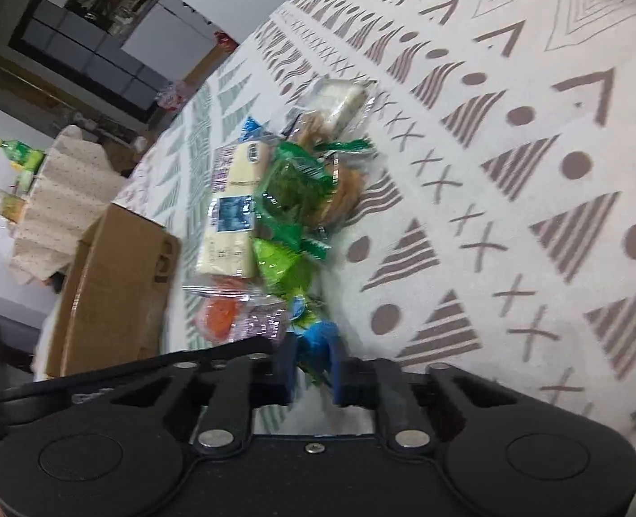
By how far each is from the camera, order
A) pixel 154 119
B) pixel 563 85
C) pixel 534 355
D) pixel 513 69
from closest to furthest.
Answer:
pixel 534 355
pixel 563 85
pixel 513 69
pixel 154 119

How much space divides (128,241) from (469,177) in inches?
12.17

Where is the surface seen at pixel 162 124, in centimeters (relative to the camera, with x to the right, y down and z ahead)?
(-130.1, -112.7, 243.5)

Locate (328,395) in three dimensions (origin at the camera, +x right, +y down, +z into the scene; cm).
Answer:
(0.6, 7.5, 17.3)

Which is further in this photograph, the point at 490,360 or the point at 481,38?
the point at 481,38

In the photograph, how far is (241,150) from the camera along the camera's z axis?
9.98 inches

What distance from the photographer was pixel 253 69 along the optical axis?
43.1cm

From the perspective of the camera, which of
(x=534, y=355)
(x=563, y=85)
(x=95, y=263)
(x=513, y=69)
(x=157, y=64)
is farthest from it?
(x=157, y=64)

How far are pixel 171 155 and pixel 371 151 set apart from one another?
46.5 centimetres

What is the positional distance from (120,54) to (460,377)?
353.6cm

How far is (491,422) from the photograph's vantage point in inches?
2.23

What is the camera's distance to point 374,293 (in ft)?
0.575

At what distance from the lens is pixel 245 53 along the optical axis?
49.2 centimetres

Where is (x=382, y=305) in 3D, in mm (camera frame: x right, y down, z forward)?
(33, 24, 170)

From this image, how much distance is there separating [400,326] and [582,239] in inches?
3.79

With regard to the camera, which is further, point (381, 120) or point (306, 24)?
point (306, 24)

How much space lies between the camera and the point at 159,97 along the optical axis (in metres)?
2.233

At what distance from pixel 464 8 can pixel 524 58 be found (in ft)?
0.309

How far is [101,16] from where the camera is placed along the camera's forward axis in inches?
75.04

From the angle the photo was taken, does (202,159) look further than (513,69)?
Yes

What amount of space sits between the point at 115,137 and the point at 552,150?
3421mm

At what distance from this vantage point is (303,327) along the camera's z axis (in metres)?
0.148

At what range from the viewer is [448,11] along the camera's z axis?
211mm
